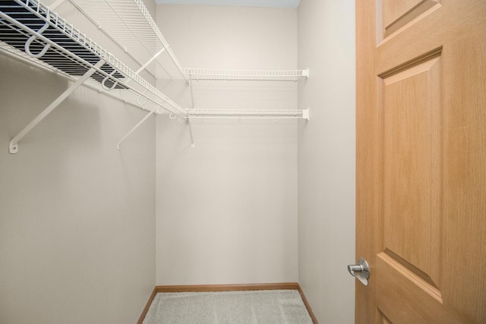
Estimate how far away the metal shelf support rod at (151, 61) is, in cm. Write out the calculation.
Endpoints: (135, 73), (164, 48)
Physical size ≈ 25.4 cm
Size in the image = √((164 − 135)² + (73 − 48)²) = 38 px
Focal length ≈ 230 px
Depth = focal length × physical size ÷ size in the image = 230 × 25.4 ÷ 38 = 153.7 cm
